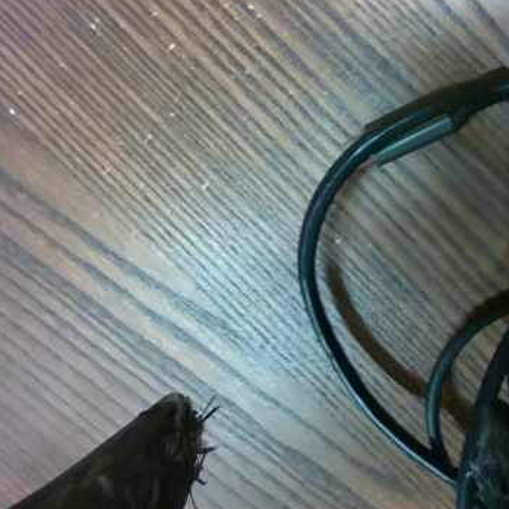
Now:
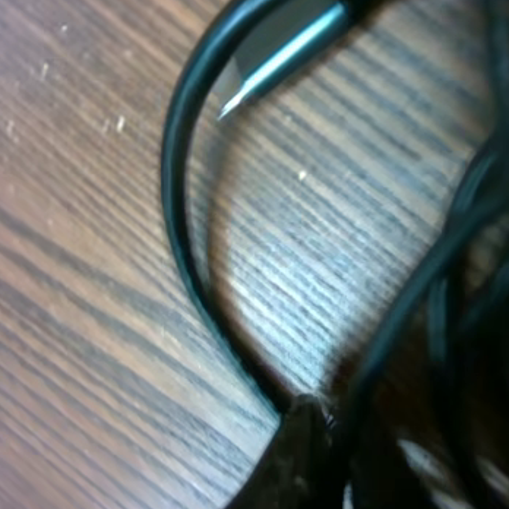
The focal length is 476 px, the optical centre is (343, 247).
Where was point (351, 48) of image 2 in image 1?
[386, 171]
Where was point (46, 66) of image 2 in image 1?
[150, 134]
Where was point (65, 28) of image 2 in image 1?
[173, 113]
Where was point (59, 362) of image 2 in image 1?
[109, 350]
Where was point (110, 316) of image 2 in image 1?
[166, 319]
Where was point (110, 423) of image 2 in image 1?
[147, 400]
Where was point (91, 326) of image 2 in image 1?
[147, 325]
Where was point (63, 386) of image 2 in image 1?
[109, 370]
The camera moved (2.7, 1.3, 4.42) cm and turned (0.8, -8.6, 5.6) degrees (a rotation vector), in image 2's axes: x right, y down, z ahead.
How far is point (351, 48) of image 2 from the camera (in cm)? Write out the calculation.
Same point in image 1: (386, 171)
Lens distortion: small
Without the rotation = (386, 171) rotated by (-0.8, 8.6, -5.6) degrees = (452, 169)
Shift in y = 169 - 48 = 121 px
Pixels from centre = 169 - 247 = -78 px
Depth = (focal length × move down - pixels from centre × move ahead) / shift = (476 × 1.3 - (-78) × 4.42) / 121 = (618.8 - (-344.76)) / 121 = 963.56 / 121 = 8.0 cm
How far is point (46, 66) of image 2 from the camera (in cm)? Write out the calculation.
Same point in image 1: (150, 134)
Lens distortion: small
Without the rotation = (150, 134) rotated by (-0.8, 8.6, -5.6) degrees = (220, 161)
Shift in x = 220 - 46 = 174 px
Pixels from centre = 220 - 343 = -123 px
Depth = (focal length × move right - pixels from centre × move ahead) / shift = (476 × 2.7 - (-123) × 4.42) / 174 = (1285.2 - (-543.66)) / 174 = 1828.86 / 174 = 10.5 cm
